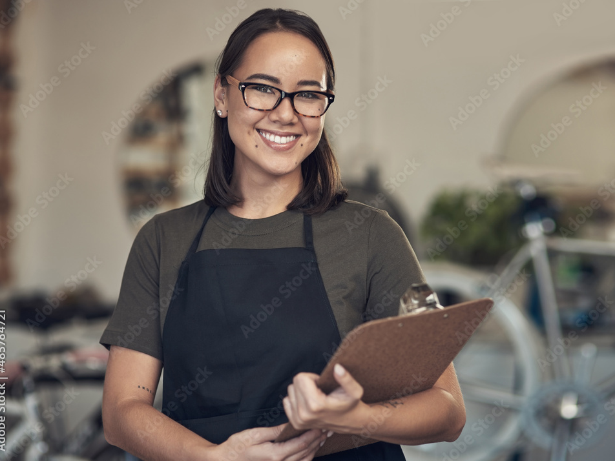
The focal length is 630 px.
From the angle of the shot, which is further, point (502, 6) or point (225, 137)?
point (502, 6)

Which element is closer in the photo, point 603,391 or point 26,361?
point 26,361

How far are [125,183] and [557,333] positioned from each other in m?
2.68

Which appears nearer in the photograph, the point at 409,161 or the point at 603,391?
the point at 603,391

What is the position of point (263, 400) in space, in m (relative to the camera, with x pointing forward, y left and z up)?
(1.11, 0.08, -0.30)

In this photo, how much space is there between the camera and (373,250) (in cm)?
115

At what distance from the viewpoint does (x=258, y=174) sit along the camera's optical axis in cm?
124

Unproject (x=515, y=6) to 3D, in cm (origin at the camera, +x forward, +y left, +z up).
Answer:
(376, -125, 135)

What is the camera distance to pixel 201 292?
46.4 inches

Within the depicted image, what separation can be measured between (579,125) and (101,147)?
2.91 metres

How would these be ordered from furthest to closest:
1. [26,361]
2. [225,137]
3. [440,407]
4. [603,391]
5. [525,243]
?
[525,243] → [603,391] → [26,361] → [225,137] → [440,407]

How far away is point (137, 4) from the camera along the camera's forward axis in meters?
4.00

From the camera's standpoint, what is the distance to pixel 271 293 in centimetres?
115

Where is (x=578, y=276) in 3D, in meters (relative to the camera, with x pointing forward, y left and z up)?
(3.41, -1.48, -0.25)

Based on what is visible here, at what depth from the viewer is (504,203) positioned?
3.44 metres

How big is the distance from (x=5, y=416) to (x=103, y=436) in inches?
13.6

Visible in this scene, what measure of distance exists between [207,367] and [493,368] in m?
2.20

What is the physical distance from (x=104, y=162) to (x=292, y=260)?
315 cm

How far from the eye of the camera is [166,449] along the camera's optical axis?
106cm

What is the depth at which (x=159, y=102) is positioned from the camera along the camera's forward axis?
3964mm

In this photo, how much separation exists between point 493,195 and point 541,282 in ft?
2.66

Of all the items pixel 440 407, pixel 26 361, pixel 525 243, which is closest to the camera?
pixel 440 407

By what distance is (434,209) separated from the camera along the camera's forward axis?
3.59m
